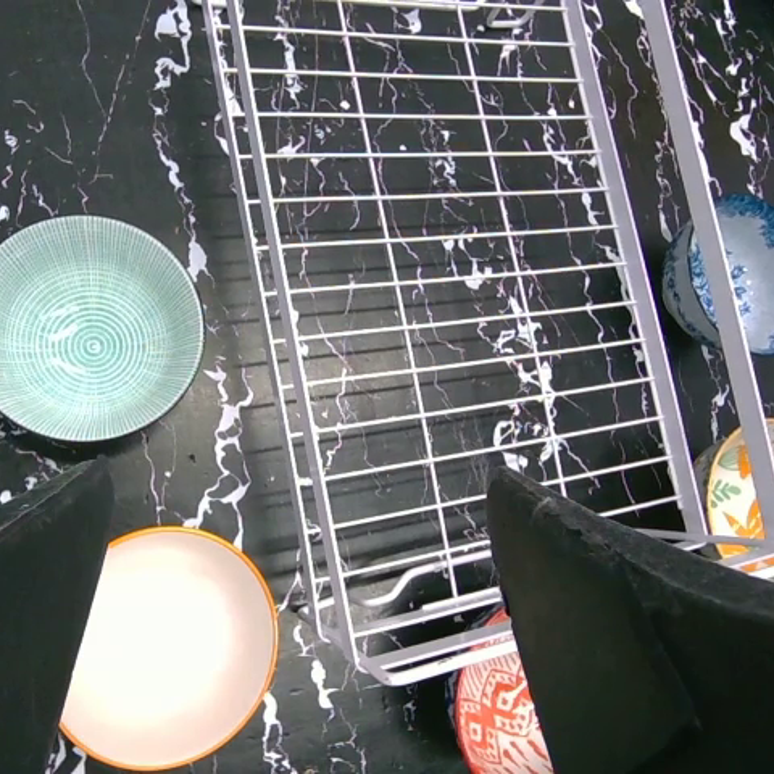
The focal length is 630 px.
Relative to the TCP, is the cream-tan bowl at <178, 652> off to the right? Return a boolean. False
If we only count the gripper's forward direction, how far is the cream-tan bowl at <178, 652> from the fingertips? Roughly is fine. Approximately 1 in.
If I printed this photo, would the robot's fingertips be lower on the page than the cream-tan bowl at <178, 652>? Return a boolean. False.
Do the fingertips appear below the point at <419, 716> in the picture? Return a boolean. False.
